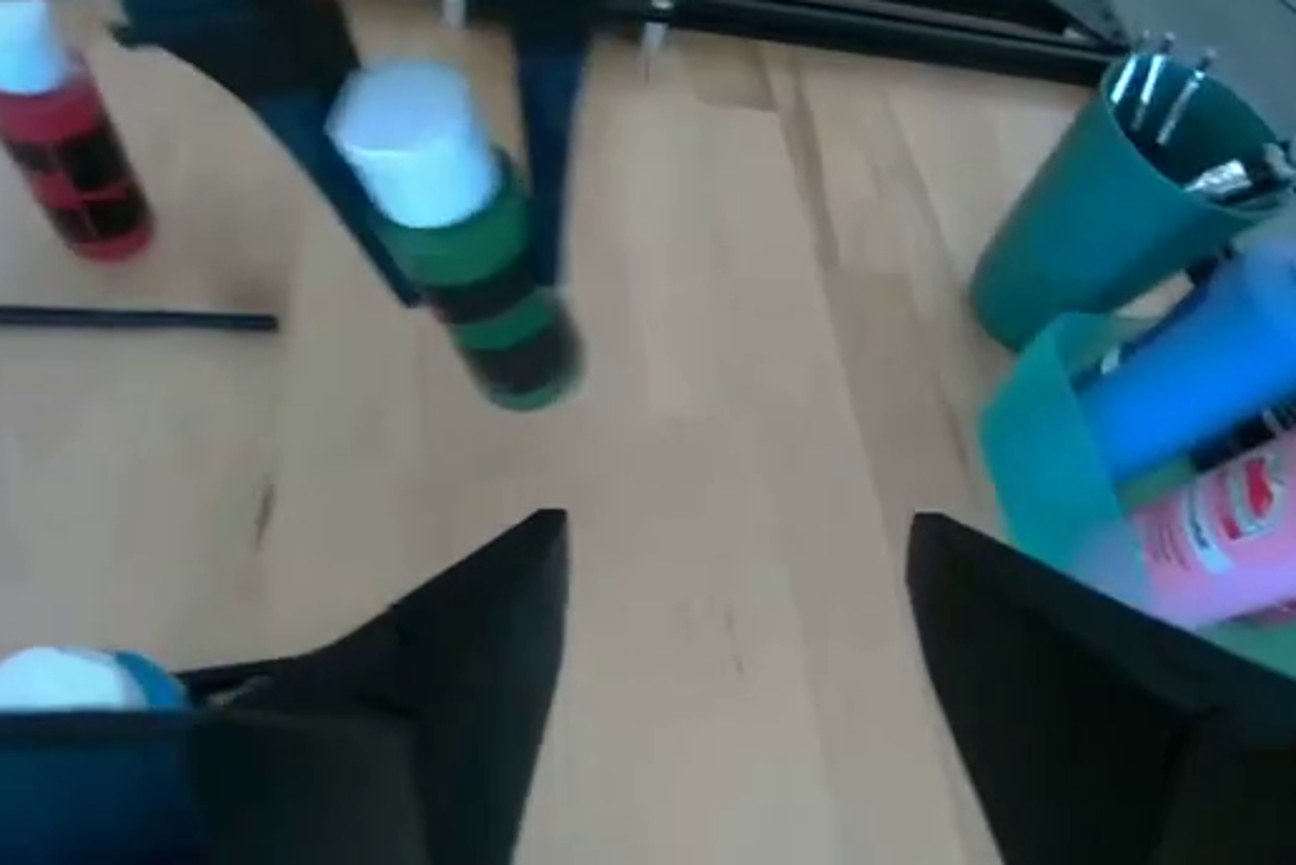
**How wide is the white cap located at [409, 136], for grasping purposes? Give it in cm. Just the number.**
2.6

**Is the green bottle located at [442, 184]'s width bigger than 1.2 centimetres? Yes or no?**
yes

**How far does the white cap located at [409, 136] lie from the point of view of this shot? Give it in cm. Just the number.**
15.3

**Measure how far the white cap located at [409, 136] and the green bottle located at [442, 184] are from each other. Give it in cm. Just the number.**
1.1

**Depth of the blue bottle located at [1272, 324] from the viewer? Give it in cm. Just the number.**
25.6

